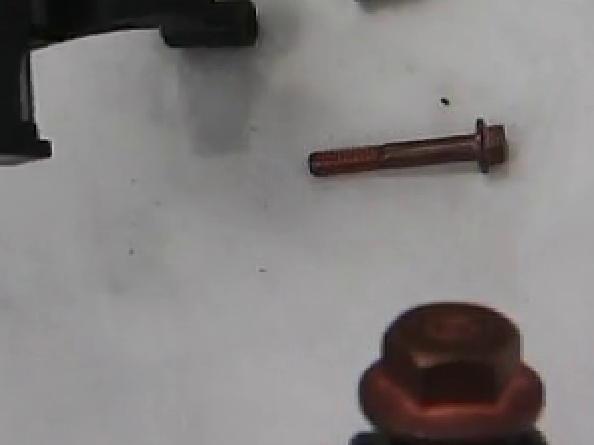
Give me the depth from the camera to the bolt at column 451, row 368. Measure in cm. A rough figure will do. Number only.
9
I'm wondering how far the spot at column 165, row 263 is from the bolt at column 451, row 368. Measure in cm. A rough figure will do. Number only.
30
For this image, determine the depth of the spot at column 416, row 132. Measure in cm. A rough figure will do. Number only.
37
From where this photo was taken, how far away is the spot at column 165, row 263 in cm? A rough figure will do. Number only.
39
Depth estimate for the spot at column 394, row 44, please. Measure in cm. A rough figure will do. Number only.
38
